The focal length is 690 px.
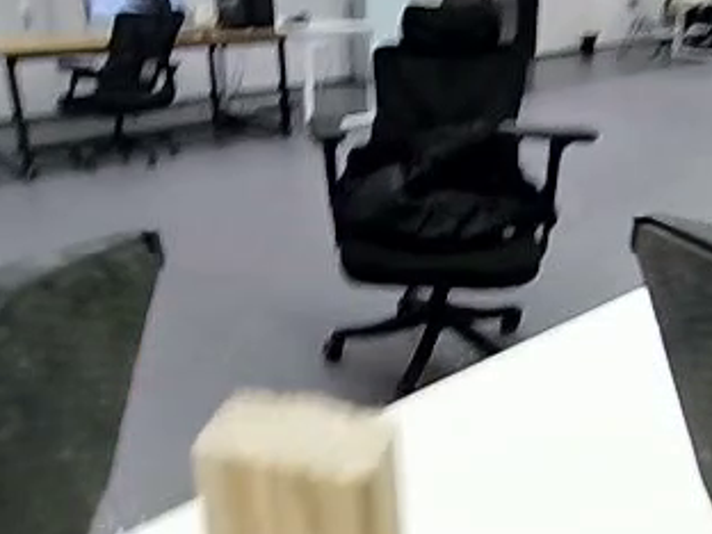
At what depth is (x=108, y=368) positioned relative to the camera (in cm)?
8.4

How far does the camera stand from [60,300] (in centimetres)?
7.4

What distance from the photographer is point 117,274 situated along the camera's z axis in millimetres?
87

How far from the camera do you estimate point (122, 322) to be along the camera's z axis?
88mm
